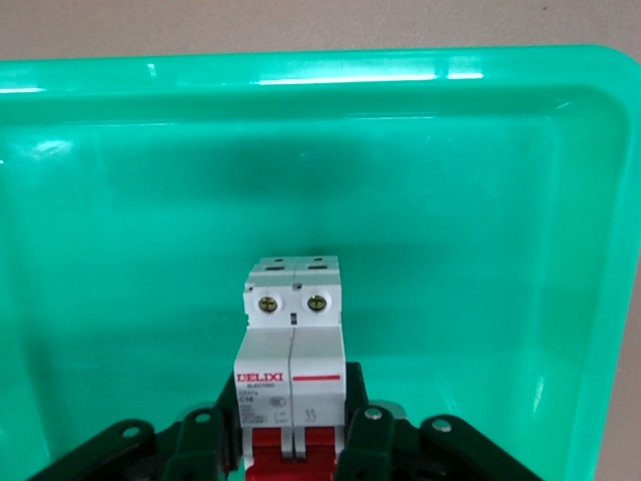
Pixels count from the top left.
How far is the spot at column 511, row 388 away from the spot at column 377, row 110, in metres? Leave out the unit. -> 0.168
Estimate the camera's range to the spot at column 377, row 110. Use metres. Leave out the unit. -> 0.174
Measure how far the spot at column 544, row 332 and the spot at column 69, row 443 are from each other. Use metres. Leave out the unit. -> 0.279
